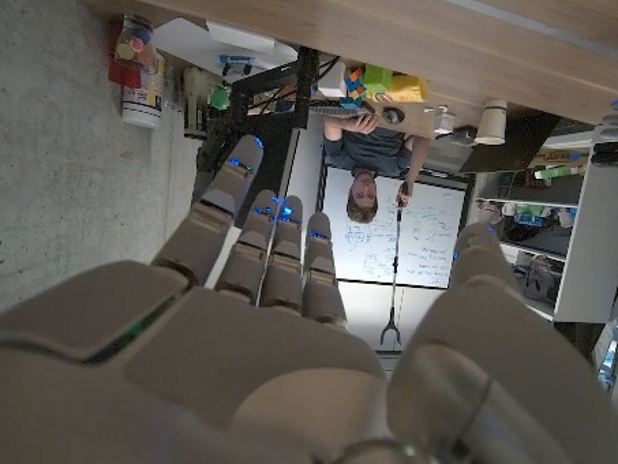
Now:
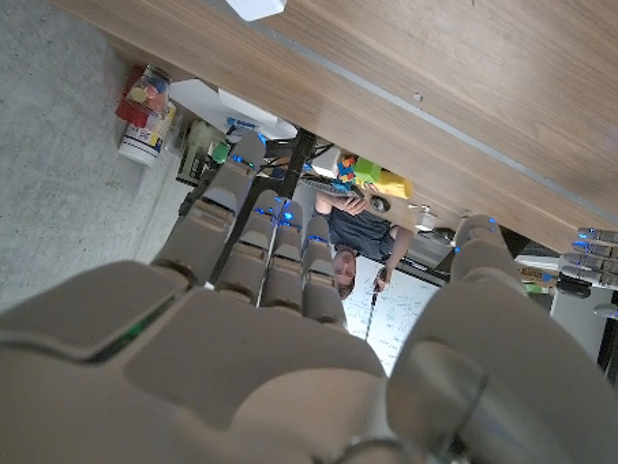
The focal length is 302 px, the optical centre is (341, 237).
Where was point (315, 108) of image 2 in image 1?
[314, 17]
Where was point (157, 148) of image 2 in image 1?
[157, 107]
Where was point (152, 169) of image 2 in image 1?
[157, 132]
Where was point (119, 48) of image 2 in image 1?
[89, 2]
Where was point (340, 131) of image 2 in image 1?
[344, 39]
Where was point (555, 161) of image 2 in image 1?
[596, 13]
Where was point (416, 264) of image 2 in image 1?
[436, 172]
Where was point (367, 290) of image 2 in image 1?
[390, 208]
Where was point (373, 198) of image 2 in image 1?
[385, 111]
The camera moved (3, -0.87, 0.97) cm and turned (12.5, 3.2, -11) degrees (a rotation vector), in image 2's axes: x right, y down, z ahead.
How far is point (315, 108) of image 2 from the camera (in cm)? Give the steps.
Match in image 1: (314, 17)
Lens distortion: small, but non-square pixels can throw off triangulation
Estimated depth ~ 57.3 cm
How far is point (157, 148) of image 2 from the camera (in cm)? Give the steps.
Match in image 1: (157, 107)
Lens distortion: small, but non-square pixels can throw off triangulation
Estimated depth ~ 101.1 cm
